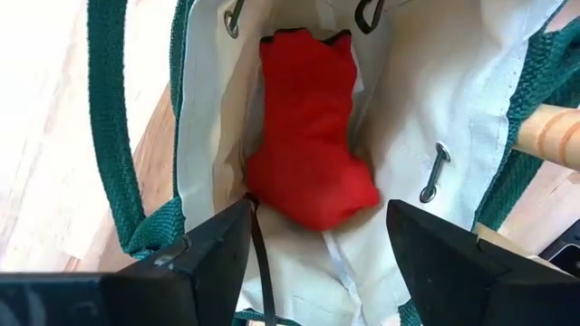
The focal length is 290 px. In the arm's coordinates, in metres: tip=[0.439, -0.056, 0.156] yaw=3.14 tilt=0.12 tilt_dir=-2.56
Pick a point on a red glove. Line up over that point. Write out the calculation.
Red glove: pixel (309, 179)
Spot straight below the gripper: (295, 158)
Gap right in the picture ~ 0.008 m
Gap up in the picture ~ -0.013 m
Picture right, in the arm's axes = (cos(yaw), sin(yaw)) = (cos(3.14), sin(3.14)) = (-1.000, 0.002)
Picture up, in the arm's axes = (-sin(yaw), cos(yaw)) = (-0.002, -1.000)
Move = gap right * picture right + gap up * picture up = 0.008 * (-1.000, 0.002) + (-0.013) * (-0.002, -1.000) = (-0.008, 0.013) m
New position = tip + move = (0.439, -0.056) + (-0.008, 0.013) = (0.431, -0.043) m
Distance to move = sqrt((-0.008)**2 + 0.013**2) = 0.015 m
Lined up already (within 0.02 m)? 0.015 < 0.02, so yes
